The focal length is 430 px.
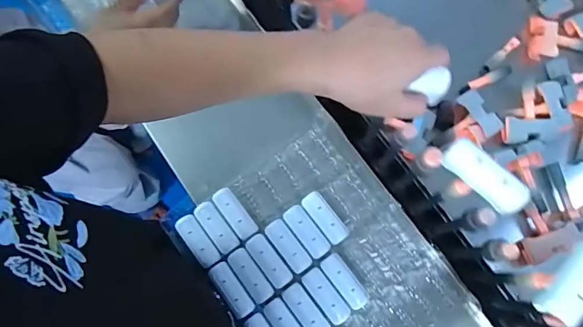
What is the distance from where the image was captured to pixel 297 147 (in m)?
0.614

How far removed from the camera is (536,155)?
63.0 cm

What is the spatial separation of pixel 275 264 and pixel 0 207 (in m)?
0.366

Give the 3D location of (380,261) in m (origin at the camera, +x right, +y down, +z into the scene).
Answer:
(0.122, 0.133, 0.584)

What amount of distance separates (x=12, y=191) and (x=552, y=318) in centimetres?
42.8

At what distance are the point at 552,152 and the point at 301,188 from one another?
37.6 cm

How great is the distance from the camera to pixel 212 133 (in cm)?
66.5

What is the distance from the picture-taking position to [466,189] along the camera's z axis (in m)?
0.433

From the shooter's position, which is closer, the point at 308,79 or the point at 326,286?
the point at 308,79

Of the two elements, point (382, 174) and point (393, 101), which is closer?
point (393, 101)

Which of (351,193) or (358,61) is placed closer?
(358,61)

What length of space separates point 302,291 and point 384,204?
6.86 inches

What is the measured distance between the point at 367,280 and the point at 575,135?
385 mm

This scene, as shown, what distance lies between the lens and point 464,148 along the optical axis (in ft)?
1.252

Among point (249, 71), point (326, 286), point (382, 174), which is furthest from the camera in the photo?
point (382, 174)

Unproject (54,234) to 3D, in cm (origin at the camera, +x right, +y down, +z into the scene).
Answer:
(-15.8, 4.7, 28.6)

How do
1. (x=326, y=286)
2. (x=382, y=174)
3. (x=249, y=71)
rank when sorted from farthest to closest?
(x=382, y=174) > (x=326, y=286) > (x=249, y=71)

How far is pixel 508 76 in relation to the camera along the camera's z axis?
2.221 ft

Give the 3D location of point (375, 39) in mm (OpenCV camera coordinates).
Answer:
(71, -105, 362)

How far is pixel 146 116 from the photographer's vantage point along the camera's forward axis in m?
0.378

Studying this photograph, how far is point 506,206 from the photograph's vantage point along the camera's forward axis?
0.380m

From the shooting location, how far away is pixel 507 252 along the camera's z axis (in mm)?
431

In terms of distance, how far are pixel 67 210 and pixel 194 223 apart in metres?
0.283
